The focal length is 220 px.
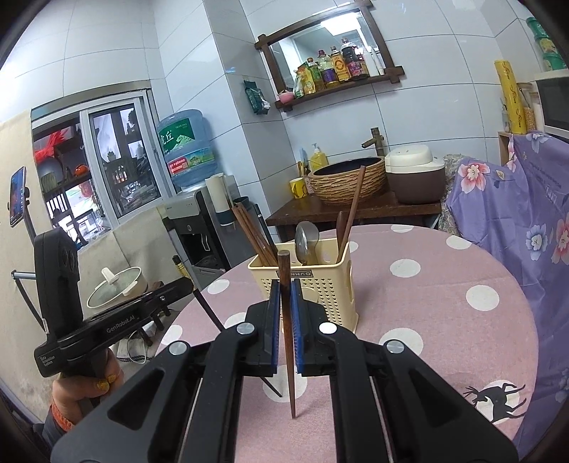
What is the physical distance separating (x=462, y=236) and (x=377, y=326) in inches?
21.26

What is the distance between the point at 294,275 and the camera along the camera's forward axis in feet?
0.949

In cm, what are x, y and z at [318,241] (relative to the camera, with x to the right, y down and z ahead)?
(5.2, 1.8, 33.4)

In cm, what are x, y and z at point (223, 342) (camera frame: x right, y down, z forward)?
(-2.0, 3.8, 6.4)

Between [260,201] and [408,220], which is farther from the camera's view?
[260,201]

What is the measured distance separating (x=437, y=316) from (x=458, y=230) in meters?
0.497

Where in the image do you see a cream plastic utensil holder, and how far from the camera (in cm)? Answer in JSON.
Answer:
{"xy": [313, 285], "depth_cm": 28.6}

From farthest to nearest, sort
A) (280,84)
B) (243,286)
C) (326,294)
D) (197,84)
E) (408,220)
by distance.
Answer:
1. (280,84)
2. (197,84)
3. (408,220)
4. (243,286)
5. (326,294)

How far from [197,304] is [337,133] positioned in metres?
1.121

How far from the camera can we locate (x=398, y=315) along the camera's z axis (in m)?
0.320

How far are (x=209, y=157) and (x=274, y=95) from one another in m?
0.604

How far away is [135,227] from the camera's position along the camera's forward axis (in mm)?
968

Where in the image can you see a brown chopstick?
(286, 321)

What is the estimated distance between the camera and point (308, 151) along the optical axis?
4.251 ft

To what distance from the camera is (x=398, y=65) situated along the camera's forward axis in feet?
2.601

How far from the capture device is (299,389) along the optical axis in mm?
254

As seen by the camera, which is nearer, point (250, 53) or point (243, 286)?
point (243, 286)

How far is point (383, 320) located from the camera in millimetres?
325

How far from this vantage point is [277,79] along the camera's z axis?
1.127 meters
